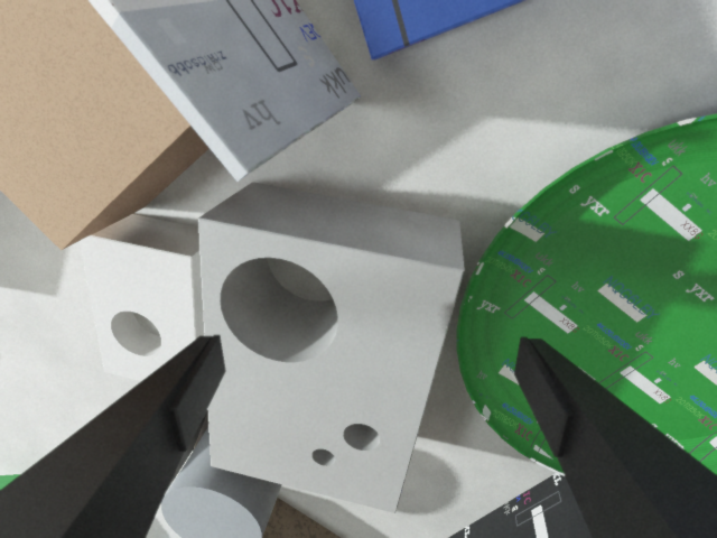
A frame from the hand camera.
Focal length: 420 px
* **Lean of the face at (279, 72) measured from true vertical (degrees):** 15
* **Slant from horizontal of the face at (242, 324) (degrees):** 90
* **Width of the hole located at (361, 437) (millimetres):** 16
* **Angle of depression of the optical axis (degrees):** 61
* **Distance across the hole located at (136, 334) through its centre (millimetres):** 27
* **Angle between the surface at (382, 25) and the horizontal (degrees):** 0
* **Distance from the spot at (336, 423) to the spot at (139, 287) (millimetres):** 110
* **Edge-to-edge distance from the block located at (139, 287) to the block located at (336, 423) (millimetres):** 15
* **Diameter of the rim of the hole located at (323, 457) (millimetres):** 11
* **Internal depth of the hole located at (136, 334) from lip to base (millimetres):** 17
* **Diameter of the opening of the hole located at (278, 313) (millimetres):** 48
